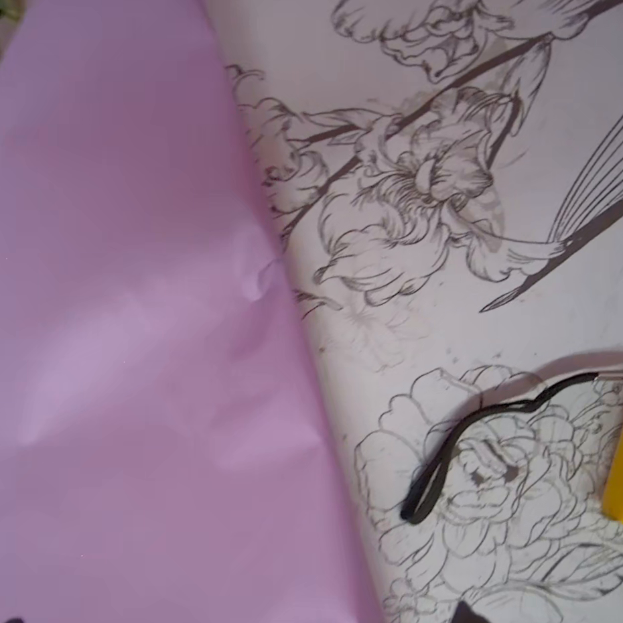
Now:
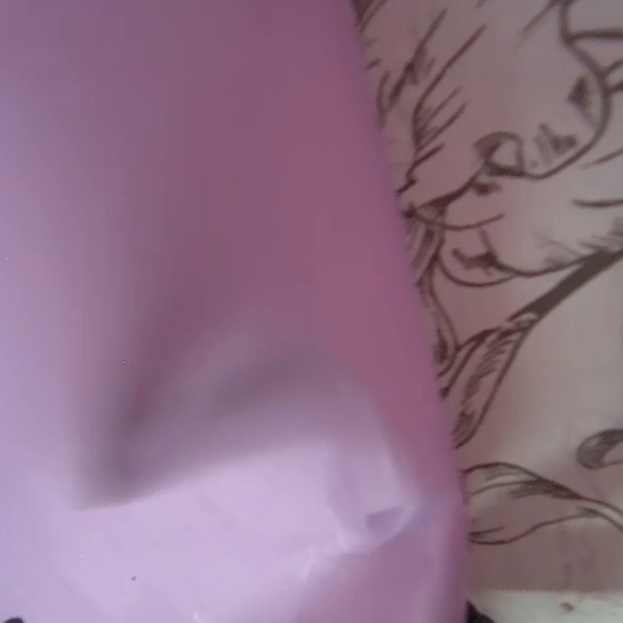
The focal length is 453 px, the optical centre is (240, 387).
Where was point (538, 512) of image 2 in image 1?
[305, 308]
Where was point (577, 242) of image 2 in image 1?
[299, 201]
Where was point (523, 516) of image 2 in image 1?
[300, 311]
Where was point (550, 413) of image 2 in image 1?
[302, 265]
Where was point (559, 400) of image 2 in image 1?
[304, 259]
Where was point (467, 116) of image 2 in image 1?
[260, 161]
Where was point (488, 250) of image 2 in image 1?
[273, 205]
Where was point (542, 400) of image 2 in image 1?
[298, 260]
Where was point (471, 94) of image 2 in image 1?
[261, 154]
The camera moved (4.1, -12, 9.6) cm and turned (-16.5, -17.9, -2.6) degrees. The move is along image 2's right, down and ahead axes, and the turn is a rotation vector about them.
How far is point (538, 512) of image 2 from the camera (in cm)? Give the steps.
Same point in image 1: (305, 308)
Lens distortion: small, but non-square pixels can throw off triangulation
Estimated depth ≈ 9.3 cm
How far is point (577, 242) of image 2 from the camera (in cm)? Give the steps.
Same point in image 1: (299, 201)
Lens distortion: small, but non-square pixels can throw off triangulation
Estimated depth ≈ 7.7 cm
